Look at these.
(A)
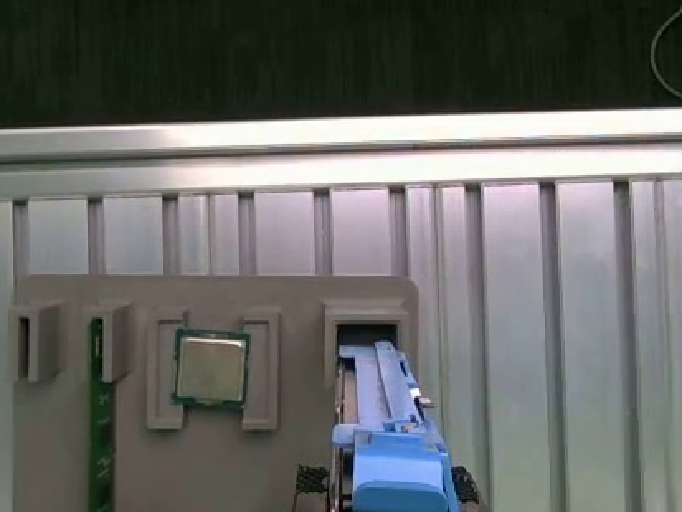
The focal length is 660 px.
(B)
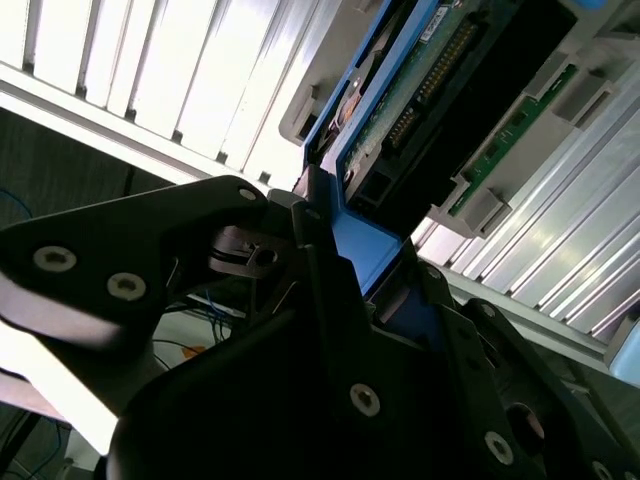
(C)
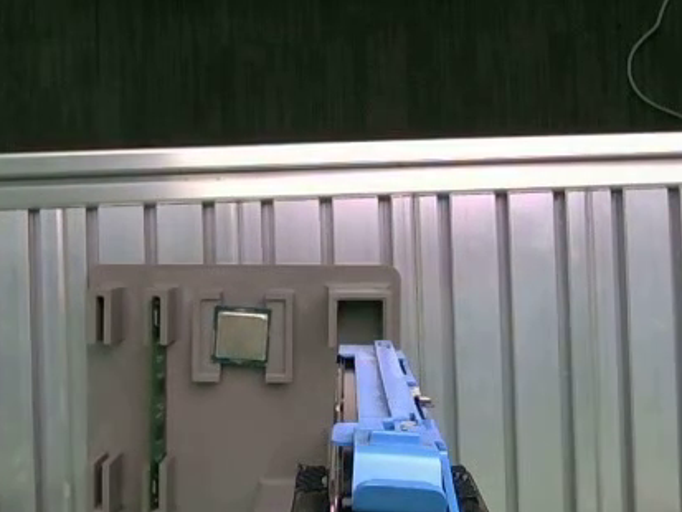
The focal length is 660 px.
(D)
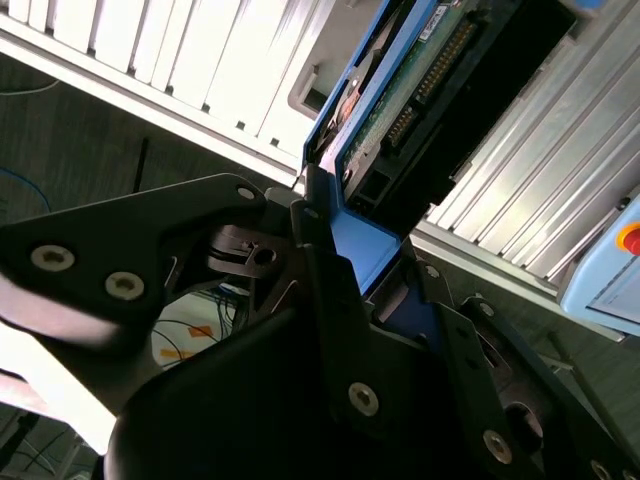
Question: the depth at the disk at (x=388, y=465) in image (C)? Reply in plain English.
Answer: The disk at (x=388, y=465) in image (C) sits about 12.6 cm away.

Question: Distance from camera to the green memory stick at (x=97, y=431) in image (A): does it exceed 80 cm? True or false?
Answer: False

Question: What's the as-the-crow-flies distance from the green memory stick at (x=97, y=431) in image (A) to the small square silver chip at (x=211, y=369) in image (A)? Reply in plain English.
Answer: I get 6.1 cm.

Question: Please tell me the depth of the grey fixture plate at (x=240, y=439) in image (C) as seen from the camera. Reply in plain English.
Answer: 43.6 cm, roughly.

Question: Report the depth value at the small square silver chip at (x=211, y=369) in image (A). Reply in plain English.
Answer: About 32.3 cm from the camera.

